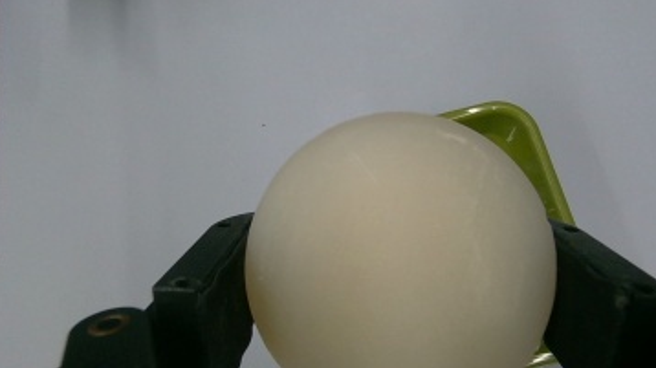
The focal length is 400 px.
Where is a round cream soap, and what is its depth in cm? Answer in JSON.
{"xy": [402, 266], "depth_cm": 6.2}
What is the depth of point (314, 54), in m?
0.257
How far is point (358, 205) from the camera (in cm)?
6.7
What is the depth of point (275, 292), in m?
0.067
